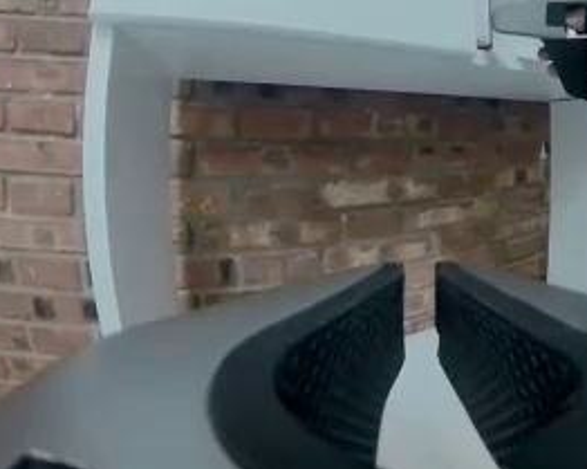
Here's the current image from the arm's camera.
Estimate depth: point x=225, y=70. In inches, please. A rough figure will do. Depth: 15in.
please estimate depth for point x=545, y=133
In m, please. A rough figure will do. Roughly 0.63m from the viewpoint.
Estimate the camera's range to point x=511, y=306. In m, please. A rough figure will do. 0.08m from the camera.
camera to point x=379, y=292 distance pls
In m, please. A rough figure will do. Looks like 0.10m.
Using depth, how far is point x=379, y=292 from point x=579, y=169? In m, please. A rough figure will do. Approximately 0.65m.
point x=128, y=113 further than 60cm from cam No.
